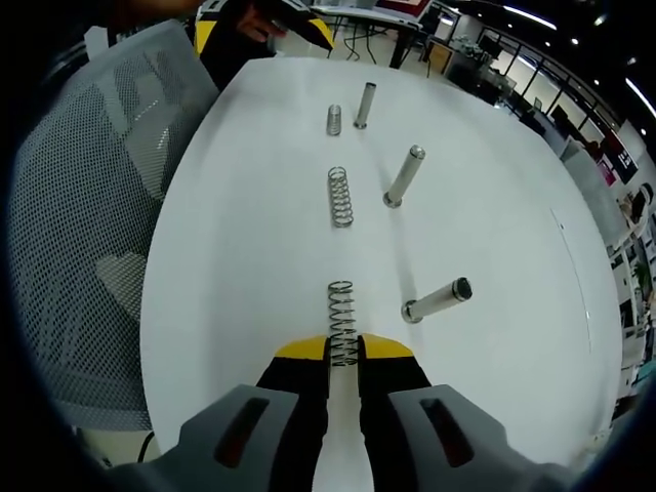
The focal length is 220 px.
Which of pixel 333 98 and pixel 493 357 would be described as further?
pixel 333 98

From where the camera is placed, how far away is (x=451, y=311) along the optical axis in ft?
0.46

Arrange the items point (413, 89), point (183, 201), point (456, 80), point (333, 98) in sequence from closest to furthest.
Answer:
point (183, 201) < point (333, 98) < point (413, 89) < point (456, 80)

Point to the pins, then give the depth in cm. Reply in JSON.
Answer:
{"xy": [403, 176], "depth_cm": 15.5}

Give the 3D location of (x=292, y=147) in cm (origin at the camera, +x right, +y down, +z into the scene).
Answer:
(-4.4, -9.4, 19.7)

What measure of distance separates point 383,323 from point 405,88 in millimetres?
445

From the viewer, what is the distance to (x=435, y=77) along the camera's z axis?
2.81m

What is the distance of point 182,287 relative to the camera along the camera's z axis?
11.8cm

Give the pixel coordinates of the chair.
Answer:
(92, 206)

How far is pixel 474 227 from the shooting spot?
186 mm

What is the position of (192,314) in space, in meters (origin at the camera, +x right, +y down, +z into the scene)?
(-0.094, 0.046, 0.111)

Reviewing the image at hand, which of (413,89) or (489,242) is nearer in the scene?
(489,242)

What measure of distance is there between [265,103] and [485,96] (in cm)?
484.1

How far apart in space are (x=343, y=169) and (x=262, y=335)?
0.495 feet

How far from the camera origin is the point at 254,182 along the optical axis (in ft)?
0.55

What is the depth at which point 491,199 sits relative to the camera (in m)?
0.22

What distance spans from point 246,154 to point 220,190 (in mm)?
49

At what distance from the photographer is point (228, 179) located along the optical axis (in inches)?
6.55

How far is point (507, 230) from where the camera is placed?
0.645 ft
